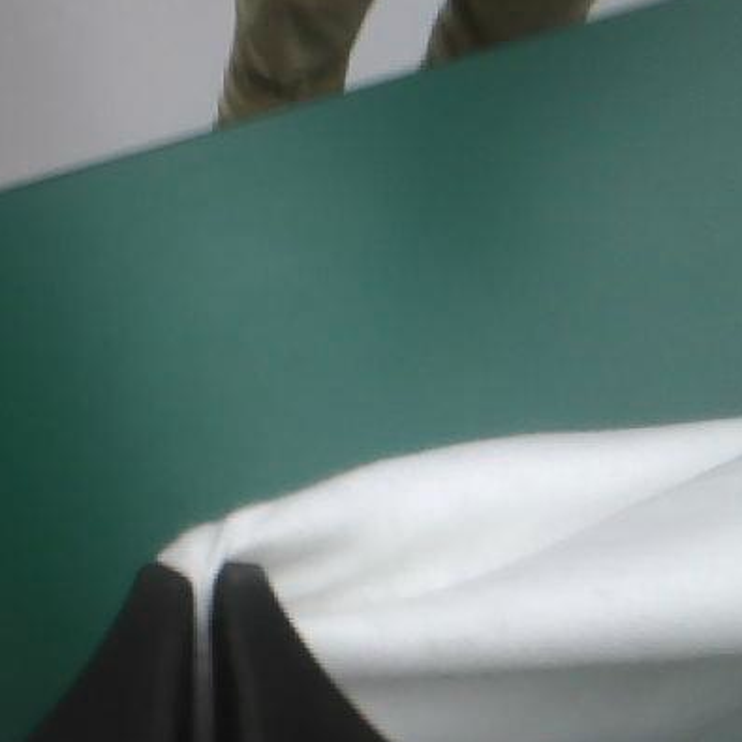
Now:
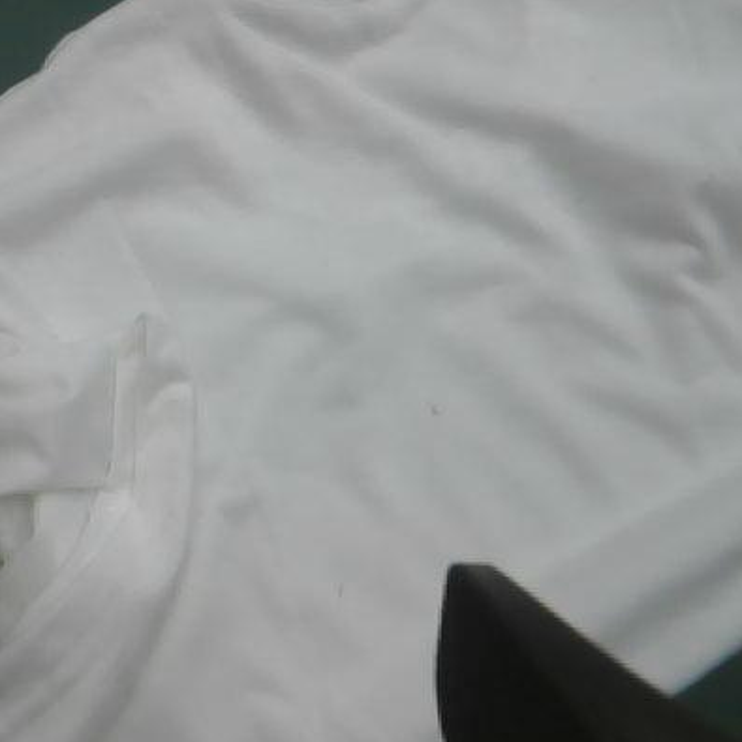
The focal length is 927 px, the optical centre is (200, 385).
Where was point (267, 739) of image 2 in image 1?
out of view
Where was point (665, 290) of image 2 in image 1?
out of view
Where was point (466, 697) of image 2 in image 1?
on the gripper
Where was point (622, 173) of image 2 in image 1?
out of view
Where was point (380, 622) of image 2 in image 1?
out of view
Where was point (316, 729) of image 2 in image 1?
out of view
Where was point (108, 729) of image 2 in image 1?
out of view
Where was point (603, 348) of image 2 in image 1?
out of view
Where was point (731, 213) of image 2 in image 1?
out of view
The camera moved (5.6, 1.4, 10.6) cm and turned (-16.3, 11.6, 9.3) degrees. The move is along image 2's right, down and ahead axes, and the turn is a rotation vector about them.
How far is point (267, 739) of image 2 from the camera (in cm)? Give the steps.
Match in image 1: out of view, so can't triangulate
Depth by eye ≈ 26.6 cm
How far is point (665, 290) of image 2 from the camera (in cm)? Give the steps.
Match in image 1: out of view, so can't triangulate
Depth by eye ≈ 32.8 cm
